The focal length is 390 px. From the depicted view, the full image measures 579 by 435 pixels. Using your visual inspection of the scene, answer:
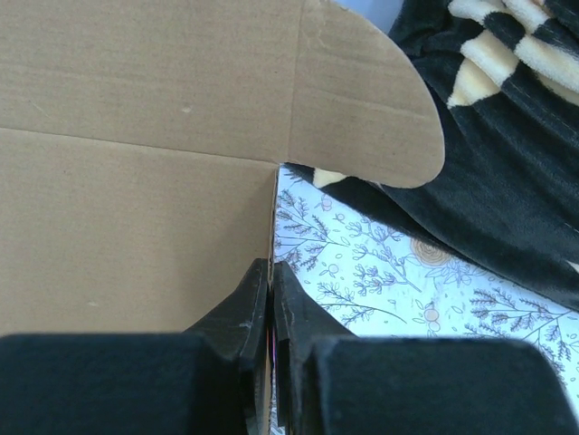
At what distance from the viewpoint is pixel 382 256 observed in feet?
1.218

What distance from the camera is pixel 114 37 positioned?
12.2 centimetres

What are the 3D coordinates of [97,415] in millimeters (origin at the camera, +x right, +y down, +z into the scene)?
(-15, 15, 29)

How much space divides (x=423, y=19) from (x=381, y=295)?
0.817 feet

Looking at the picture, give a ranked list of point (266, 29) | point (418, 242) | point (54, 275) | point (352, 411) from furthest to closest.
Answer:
point (418, 242), point (54, 275), point (266, 29), point (352, 411)

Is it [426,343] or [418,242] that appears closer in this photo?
[426,343]

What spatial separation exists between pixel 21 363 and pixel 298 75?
11.1 cm

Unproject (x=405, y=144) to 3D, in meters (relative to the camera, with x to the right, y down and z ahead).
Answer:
(0.038, -0.024, 0.130)

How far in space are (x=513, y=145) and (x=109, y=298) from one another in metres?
0.281

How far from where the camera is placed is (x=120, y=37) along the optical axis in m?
0.122

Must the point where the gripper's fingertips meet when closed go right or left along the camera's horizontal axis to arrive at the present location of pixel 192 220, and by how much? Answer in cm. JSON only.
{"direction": "left", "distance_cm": 3.3}

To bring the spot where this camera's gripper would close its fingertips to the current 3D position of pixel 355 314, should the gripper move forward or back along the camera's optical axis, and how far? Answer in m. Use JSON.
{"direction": "forward", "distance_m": 0.195}

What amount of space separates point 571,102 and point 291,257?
0.238 meters

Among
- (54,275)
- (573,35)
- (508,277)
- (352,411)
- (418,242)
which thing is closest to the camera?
(352,411)

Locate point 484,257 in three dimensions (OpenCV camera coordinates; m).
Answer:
(0.167, 0.035, 0.341)

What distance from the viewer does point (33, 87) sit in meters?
0.134

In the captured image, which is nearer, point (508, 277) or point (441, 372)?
point (441, 372)

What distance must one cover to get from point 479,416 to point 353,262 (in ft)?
1.120

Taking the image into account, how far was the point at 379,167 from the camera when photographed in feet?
0.441

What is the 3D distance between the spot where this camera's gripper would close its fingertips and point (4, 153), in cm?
11.7

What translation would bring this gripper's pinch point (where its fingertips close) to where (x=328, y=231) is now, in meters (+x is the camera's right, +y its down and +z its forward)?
(0.045, -0.006, 0.232)

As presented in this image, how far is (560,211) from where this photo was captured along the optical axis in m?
0.282

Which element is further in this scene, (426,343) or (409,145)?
(409,145)

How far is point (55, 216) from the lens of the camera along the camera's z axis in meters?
0.167

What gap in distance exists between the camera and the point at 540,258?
31.8 cm

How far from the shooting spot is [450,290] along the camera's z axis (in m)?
0.358

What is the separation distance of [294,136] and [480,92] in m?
0.220
